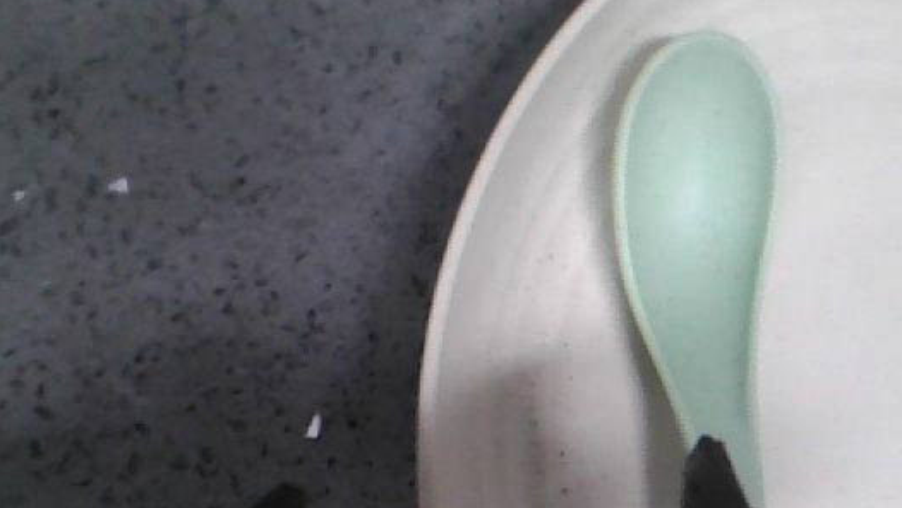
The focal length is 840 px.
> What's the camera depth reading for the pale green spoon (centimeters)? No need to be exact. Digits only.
16
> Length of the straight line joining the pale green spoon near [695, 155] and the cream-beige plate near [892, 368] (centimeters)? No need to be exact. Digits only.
8
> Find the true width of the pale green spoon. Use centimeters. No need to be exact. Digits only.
3
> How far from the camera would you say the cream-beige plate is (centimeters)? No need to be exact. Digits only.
20
